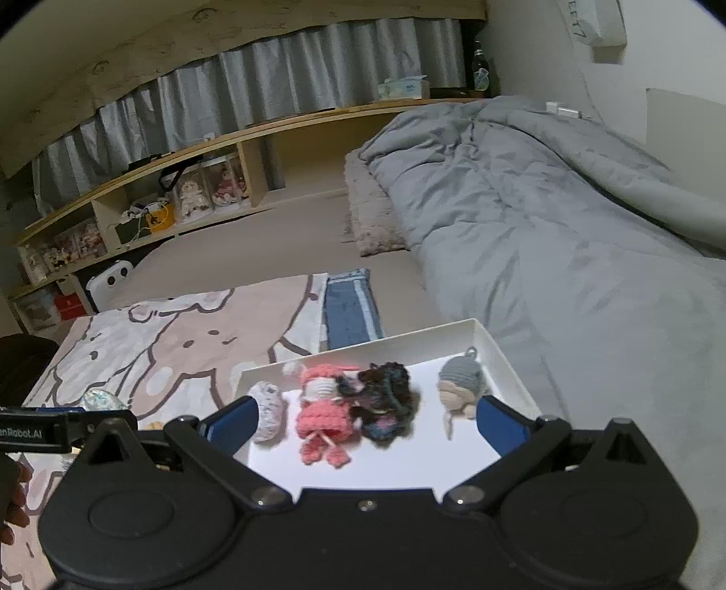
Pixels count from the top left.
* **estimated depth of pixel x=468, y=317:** 44.6 cm
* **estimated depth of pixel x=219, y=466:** 6.2 cm
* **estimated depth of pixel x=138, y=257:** 115.0 cm
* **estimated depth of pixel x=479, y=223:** 54.7 cm
